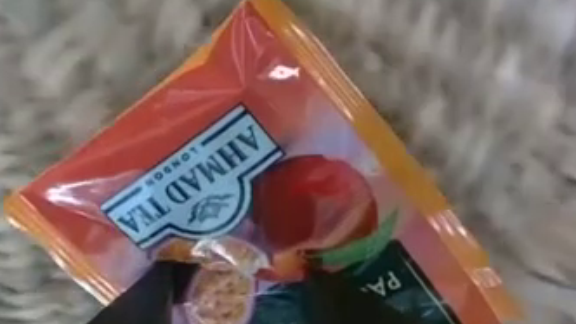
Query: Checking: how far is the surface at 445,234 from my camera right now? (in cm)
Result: 10.4 centimeters
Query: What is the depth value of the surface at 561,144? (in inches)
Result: 4.1 inches
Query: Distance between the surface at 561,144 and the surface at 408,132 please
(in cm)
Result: 2.5 centimeters
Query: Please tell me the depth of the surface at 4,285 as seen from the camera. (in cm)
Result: 11.1 centimeters
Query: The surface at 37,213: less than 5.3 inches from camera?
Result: yes
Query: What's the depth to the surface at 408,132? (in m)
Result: 0.102 meters
